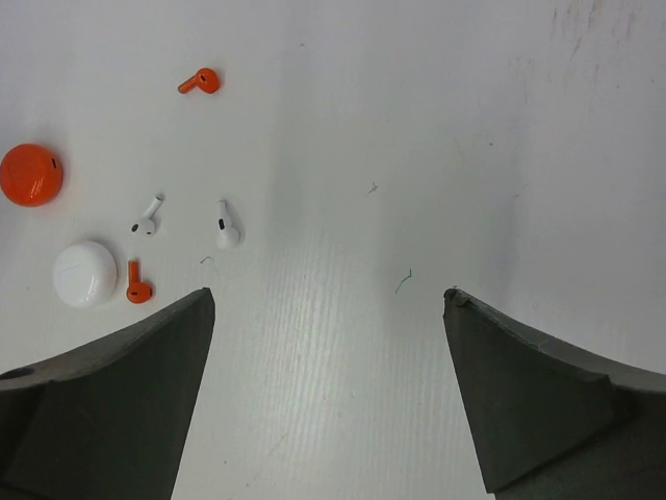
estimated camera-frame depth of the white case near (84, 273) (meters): 0.285
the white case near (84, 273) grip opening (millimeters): 47
